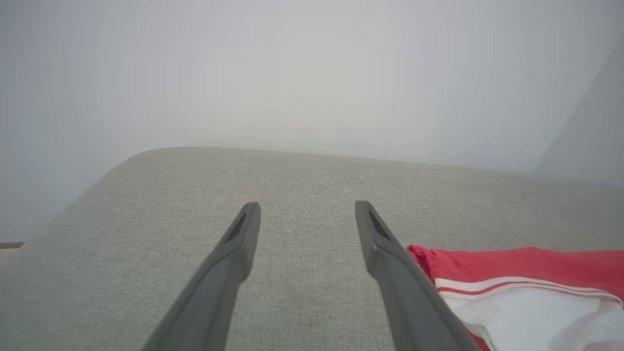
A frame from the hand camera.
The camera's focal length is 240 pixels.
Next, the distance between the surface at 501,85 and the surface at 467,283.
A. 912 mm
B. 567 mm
B.

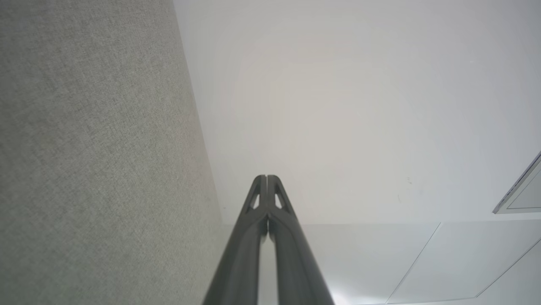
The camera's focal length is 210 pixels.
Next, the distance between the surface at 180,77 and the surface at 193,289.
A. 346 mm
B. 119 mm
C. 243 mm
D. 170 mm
A.

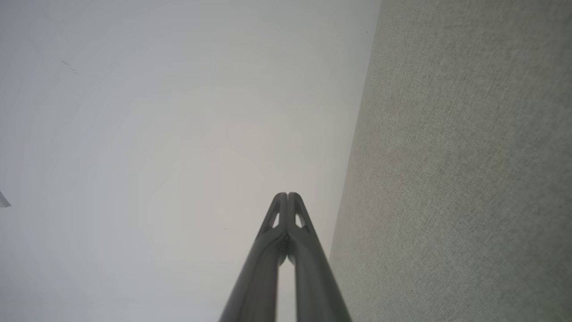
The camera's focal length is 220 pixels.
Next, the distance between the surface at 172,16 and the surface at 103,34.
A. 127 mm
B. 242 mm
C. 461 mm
A.

